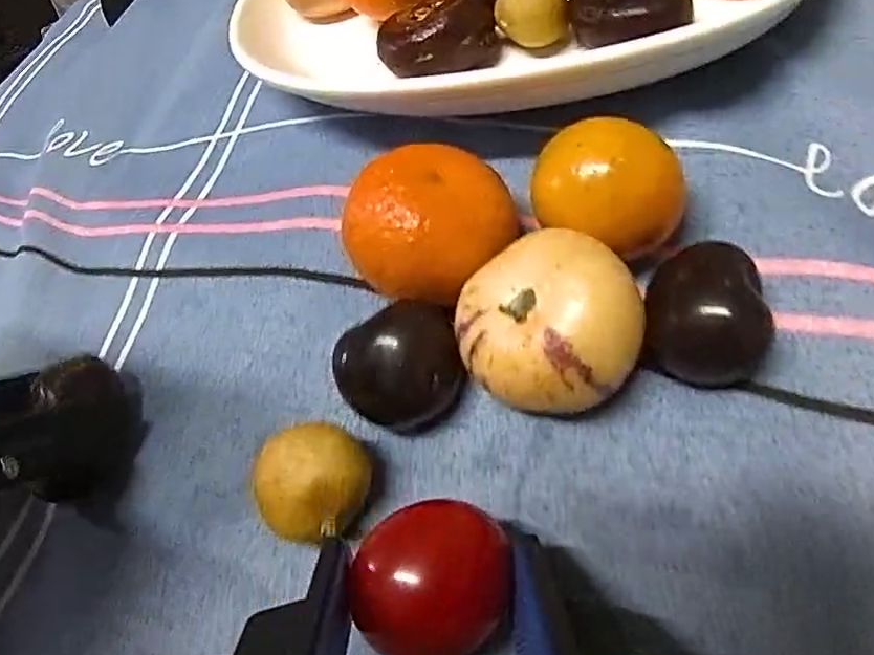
In a left-to-right mirrored copy of this picture, which half holds the large dark wrinkled fruit at <707, 317>: right or left?
=> Left.
From the viewpoint of someone looking back toward the camera, is the pale beige fruit at <550, 321> left of the large dark wrinkled fruit at <707, 317>?
=> No.
